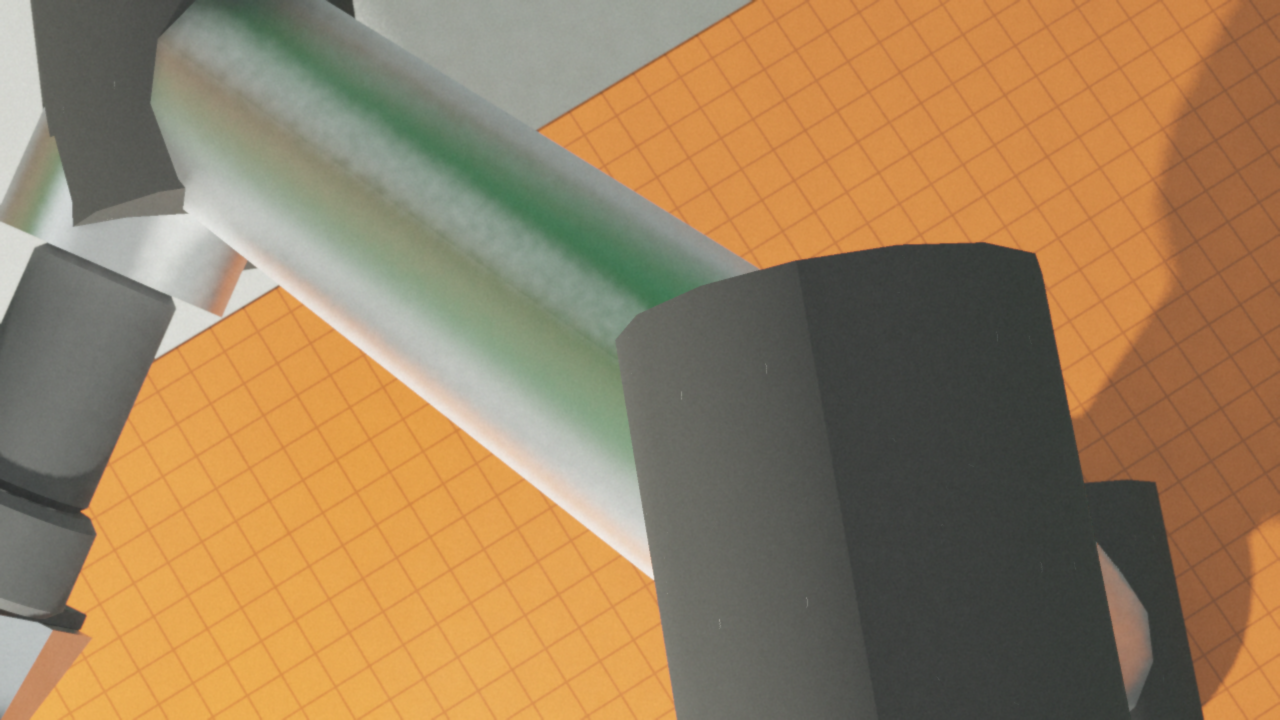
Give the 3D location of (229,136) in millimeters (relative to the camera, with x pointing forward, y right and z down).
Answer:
(763, -116, -63)

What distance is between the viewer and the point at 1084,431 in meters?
1.15

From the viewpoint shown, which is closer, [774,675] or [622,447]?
[774,675]

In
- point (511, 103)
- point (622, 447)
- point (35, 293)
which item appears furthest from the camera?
point (511, 103)

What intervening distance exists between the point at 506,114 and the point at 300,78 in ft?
0.21

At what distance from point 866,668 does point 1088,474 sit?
605 mm

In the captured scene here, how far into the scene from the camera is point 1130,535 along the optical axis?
0.97 metres

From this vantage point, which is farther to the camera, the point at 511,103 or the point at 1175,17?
the point at 511,103

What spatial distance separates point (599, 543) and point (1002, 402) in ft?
1.88

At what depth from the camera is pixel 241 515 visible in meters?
1.15

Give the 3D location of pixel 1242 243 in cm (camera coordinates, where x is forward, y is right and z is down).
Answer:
(116.9, 26.1, -5.1)

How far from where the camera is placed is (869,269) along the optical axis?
0.58m

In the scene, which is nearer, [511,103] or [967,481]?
[967,481]

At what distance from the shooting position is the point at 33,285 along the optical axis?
828mm

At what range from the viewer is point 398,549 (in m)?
1.14

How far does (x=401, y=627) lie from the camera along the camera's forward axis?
113.4cm

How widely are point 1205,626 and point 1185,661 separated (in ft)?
0.55

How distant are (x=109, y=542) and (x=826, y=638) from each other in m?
0.64

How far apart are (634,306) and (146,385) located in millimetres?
560

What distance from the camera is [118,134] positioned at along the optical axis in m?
0.80

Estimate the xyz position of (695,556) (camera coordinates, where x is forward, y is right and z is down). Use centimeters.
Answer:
(58.7, 1.2, 4.3)

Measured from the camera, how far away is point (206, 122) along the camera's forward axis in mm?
772

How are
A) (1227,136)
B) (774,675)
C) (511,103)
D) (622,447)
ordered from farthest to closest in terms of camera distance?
(511,103)
(1227,136)
(622,447)
(774,675)
